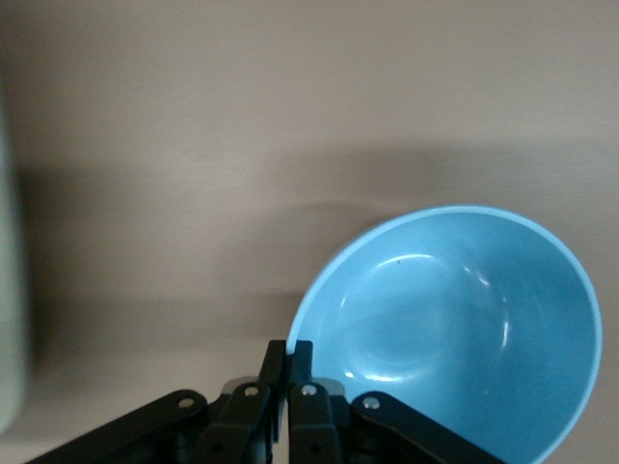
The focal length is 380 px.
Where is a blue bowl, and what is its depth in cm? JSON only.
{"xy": [458, 311], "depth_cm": 19.2}
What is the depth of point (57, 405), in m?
0.235
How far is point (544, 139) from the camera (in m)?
0.210
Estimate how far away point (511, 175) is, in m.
0.214
